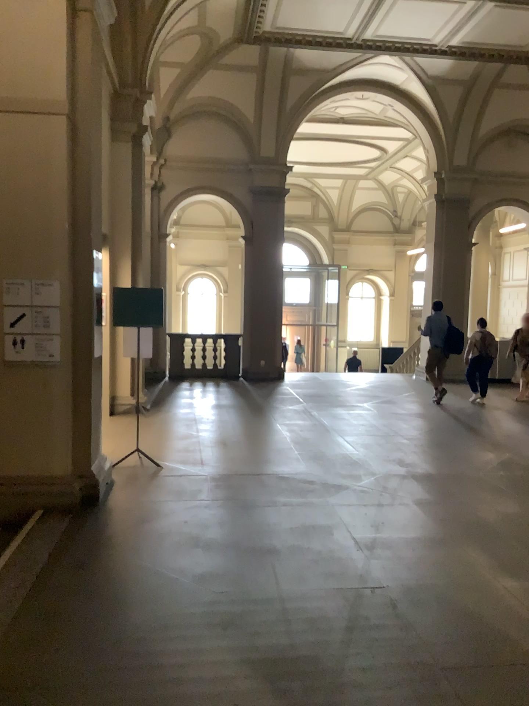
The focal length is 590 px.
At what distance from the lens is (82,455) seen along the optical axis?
490 cm

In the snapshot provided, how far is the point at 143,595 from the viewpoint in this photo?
10.9 ft

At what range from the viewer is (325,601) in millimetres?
3305

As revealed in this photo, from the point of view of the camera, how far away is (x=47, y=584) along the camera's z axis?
135 inches

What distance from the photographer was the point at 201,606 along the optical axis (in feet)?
10.5

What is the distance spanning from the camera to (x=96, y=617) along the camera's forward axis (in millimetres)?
3076

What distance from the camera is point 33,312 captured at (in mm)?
4676

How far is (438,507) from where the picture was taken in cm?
488

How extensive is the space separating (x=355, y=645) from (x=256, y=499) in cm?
217

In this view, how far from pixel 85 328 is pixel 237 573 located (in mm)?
2356

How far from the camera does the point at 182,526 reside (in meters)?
4.34

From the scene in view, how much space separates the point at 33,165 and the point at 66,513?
8.92 ft

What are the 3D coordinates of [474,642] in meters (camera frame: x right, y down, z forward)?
(1.05, 1.48, 2.94)

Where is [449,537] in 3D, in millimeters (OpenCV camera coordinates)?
(1345, 1393, 4273)

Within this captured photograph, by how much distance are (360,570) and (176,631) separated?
1.29 m

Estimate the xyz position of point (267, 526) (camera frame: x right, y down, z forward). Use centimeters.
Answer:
(3, 135, 438)

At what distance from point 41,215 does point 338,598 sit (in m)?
3.51
